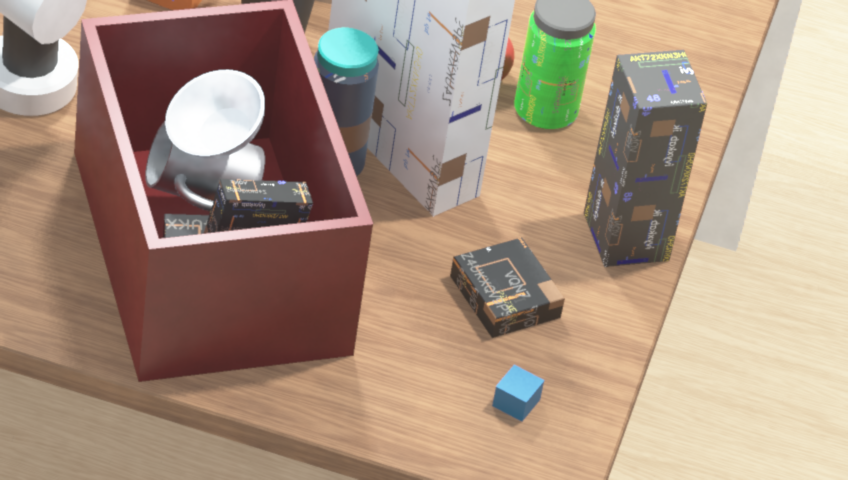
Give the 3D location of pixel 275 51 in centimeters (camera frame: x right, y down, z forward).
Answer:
(-14.0, -17.8, 306.8)

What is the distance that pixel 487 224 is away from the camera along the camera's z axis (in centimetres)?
310.4

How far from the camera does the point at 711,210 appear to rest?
399.5 centimetres

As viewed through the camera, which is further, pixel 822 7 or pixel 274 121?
pixel 822 7

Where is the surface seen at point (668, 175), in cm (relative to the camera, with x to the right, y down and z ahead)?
(22.6, -6.0, 300.9)

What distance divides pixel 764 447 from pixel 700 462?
0.084 metres

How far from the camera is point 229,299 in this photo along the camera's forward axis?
286.3cm

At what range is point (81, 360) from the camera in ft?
9.578

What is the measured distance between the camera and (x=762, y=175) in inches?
162.67

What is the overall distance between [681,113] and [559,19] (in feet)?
0.720

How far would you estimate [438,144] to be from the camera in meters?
3.045

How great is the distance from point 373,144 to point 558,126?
190 millimetres

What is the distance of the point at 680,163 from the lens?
300.1cm

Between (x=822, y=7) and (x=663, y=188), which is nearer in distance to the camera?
(x=663, y=188)

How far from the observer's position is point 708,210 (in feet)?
13.112

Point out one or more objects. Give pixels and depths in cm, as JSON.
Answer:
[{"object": "box", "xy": [507, 287], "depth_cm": 300.8}]

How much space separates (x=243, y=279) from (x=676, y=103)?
1.409ft
